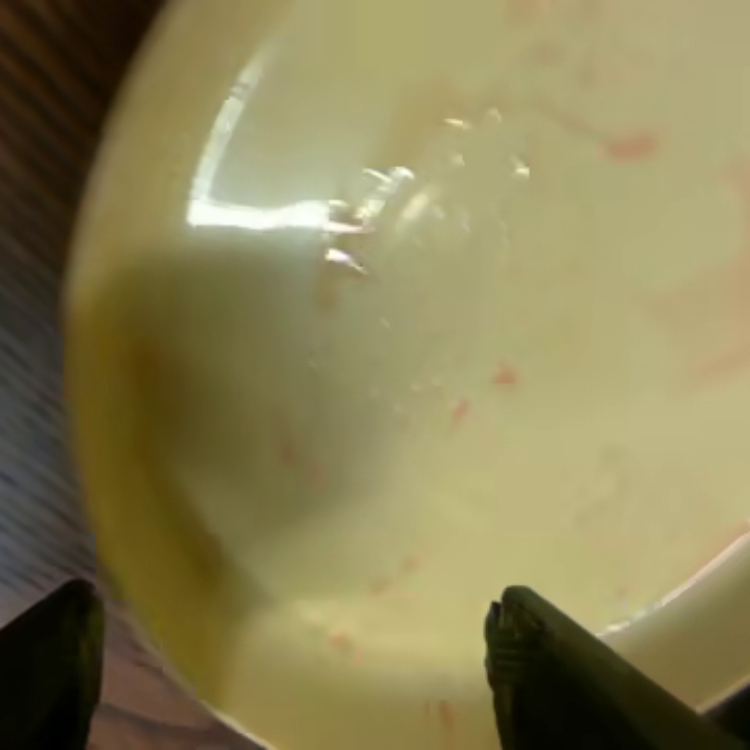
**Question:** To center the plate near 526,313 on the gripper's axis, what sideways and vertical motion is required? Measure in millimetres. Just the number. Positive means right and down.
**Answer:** [44, -26]

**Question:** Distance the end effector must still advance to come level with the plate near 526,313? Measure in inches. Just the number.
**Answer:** 2.0

